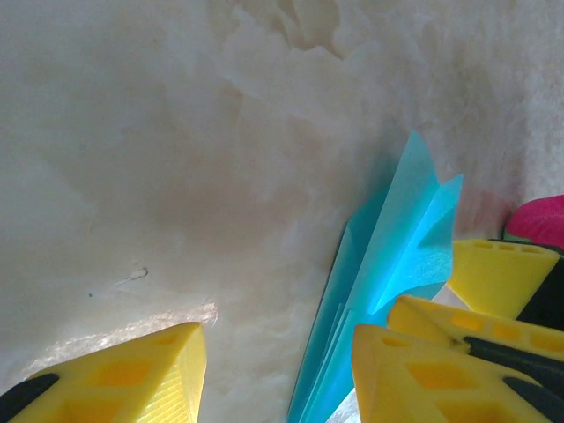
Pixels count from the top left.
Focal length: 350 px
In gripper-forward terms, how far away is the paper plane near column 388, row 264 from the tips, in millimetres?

about 100 mm

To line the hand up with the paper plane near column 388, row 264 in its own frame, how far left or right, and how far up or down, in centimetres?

6.4 cm right, 4.3 cm down

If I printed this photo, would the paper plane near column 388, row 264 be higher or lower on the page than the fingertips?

higher

